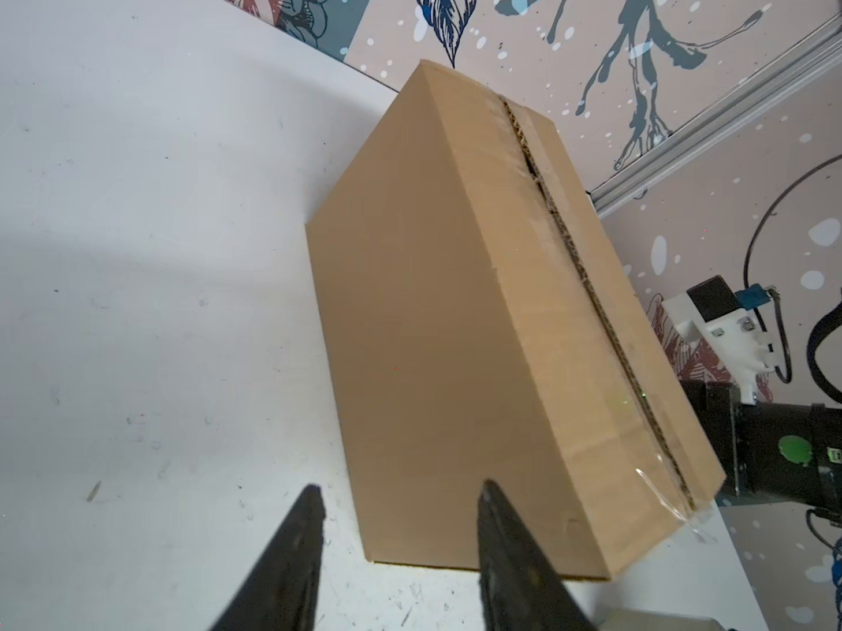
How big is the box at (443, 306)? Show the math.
Actual span ≈ 23.0 cm
Opposite edges: (364, 144), (574, 576)
Span in pixels = √((574 - 364)² + (576 - 144)²) = 480 px
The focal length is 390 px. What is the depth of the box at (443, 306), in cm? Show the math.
Depth = focal length × actual span / span in pixels = 390 × 23.0 / 480 = 18.7 cm
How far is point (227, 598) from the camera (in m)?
0.198
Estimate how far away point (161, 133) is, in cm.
29.2
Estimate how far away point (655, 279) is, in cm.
69.2
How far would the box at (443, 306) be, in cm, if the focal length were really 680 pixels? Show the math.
Depth = focal length × actual span / span in pixels = 680 × 23.0 / 480 = 32.6 cm
